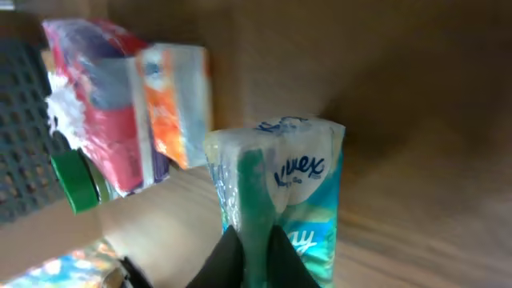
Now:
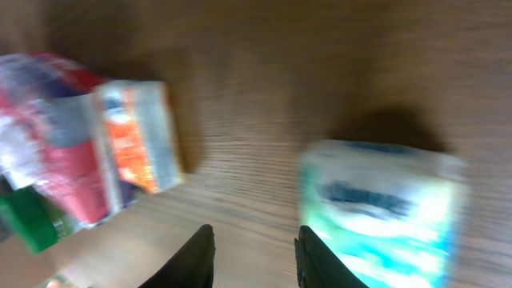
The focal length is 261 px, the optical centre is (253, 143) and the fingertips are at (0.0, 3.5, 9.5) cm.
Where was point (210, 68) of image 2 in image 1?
[252, 33]
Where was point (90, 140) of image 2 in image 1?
[131, 106]
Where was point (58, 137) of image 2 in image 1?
[97, 99]
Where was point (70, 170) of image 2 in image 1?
[106, 135]
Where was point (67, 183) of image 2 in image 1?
[103, 147]
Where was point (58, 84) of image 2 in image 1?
[105, 46]
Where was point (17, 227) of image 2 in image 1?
[63, 186]
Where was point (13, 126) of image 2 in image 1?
[67, 86]
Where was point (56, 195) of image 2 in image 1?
[96, 159]
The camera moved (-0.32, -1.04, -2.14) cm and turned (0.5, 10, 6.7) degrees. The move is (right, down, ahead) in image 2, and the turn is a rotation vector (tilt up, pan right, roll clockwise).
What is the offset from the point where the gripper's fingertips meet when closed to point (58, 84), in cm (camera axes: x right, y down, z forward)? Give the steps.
Match in image 1: (105, 46)
Lens distortion: small
Without the rotation = (105, 46) rotated by (-0.5, -10, -6.7) degrees = (26, 59)
Disparity in x = 26 - 58 = -32 px
Pixels from centre = 26 - 253 = -227 px
Depth = (focal length × move right - pixels from centre × move ahead) / disparity = (261 × (-0.32) - (-227) × (-2.14)) / (-32) = (-83.52 - 485.78) / (-32) = -569.3 / (-32) = 17.8 cm
Right of the camera ≈ -13.5 cm
Down from the camera ≈ -4.1 cm
Offset = (right, down, depth) - fingertips = (-13.5, -4.1, 17.8) - (0.0, 3.5, 9.5) = (-13.5, -7.6, 8.3) cm
Would the fingertips close on that exact spot? no
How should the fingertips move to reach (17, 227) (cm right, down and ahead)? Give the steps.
Match in image 1: (63, 186)
Lens distortion: small
Without the rotation = (63, 186) rotated by (-0.5, -10, -6.7) degrees = (-10, 224)
Disparity in x = -10 - 17 = -27 px
Pixels from centre = -10 - 253 = -263 px
Depth = (focal length × move right - pixels from centre × move ahead) / disparity = (261 × (-0.32) - (-263) × (-2.14)) / (-27) = (-83.52 - 562.82) / (-27) = -646.34 / (-27) = 23.9 cm
Right of the camera ≈ -22.0 cm
Down from the camera ≈ 7.9 cm
Offset = (right, down, depth) - fingertips = (-22.0, 7.9, 23.9) - (0.0, 3.5, 9.5) = (-22.0, 4.4, 14.4) cm
Would the fingertips close on that exact spot? no
